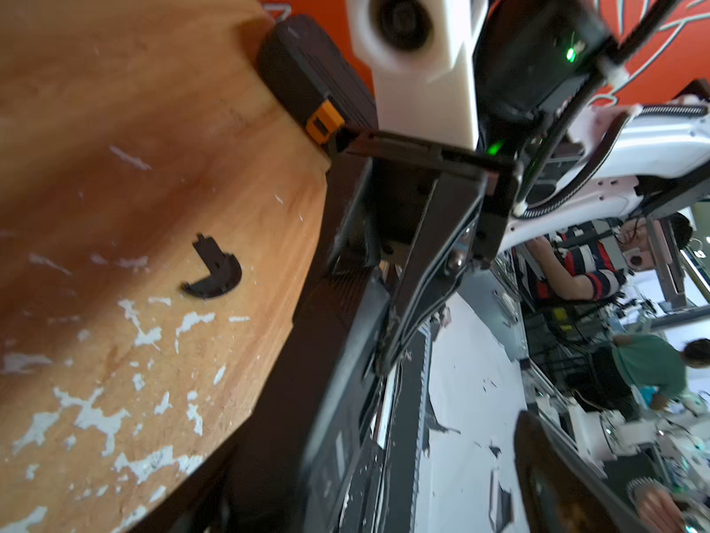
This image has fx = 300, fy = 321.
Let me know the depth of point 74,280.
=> 8.9 inches.
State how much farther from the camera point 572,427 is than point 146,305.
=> 21.3 inches.
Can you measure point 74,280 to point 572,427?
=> 42.0 inches.
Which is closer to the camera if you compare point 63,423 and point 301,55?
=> Point 63,423.
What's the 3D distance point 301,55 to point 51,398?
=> 16.0 inches.
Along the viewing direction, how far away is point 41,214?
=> 8.9 inches.
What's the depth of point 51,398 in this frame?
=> 7.9 inches.
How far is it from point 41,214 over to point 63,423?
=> 5.1 inches.
